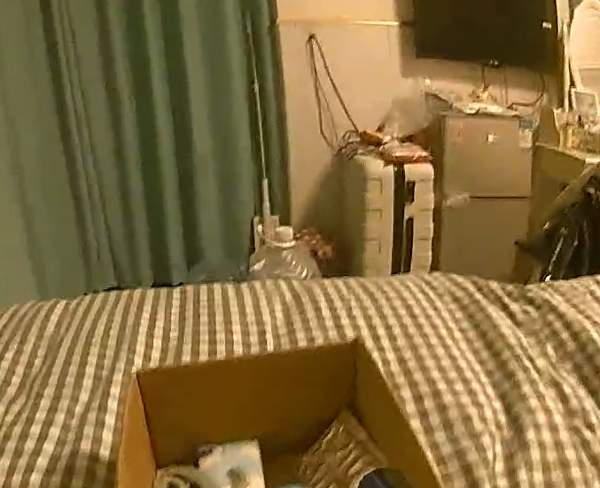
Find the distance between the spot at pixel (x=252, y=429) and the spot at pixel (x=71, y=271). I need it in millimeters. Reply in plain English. distance from the spot at pixel (x=252, y=429) to the spot at pixel (x=71, y=271) is roughly 1900 millimetres
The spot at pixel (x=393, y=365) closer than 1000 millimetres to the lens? yes
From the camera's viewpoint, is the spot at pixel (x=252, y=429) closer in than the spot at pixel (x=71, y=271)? yes
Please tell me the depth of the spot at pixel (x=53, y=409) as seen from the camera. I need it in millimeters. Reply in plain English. From where the picture was taken, the spot at pixel (x=53, y=409) is about 468 millimetres away.
